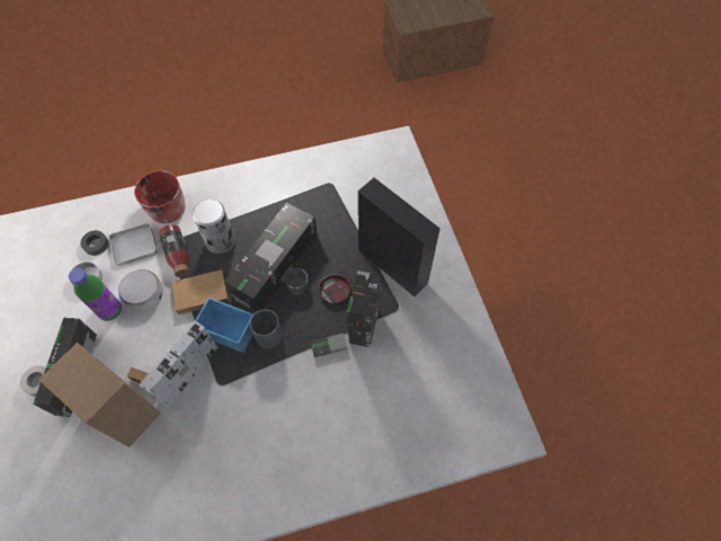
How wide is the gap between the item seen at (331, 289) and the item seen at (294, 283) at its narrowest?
About 2.4 cm.
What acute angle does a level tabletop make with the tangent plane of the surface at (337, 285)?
About 1°.
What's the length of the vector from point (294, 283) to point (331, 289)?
About 8.2 cm.
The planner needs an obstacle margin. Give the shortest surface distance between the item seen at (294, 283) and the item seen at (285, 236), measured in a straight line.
About 0.8 cm.
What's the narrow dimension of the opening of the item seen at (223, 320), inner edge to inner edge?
About 6.1 cm.
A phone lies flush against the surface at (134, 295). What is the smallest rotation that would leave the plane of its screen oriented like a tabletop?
About 0°.
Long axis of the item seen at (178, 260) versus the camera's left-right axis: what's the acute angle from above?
About 68°.
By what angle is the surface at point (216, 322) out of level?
About 0°.
